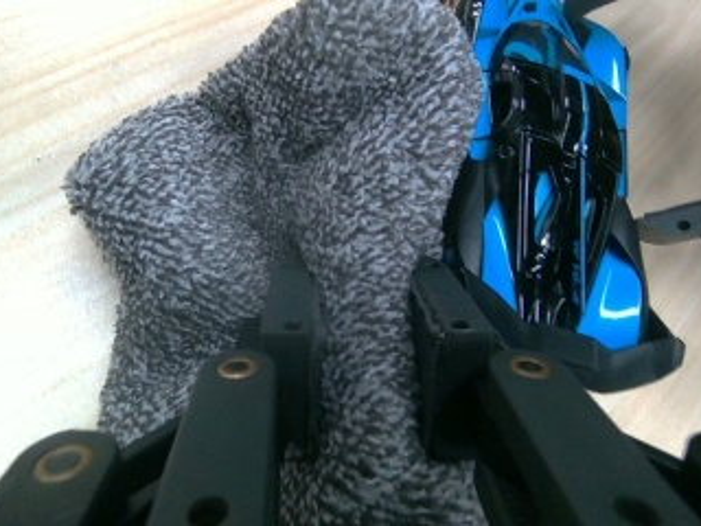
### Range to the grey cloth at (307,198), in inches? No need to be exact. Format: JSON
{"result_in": 4}

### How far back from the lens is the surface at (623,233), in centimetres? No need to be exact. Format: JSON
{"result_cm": 14}

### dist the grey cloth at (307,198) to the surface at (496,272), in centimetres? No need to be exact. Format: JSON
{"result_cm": 5}

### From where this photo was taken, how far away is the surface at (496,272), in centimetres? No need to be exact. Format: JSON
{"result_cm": 12}

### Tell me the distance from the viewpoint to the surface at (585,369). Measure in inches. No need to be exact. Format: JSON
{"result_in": 5}

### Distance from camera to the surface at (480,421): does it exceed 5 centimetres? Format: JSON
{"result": true}

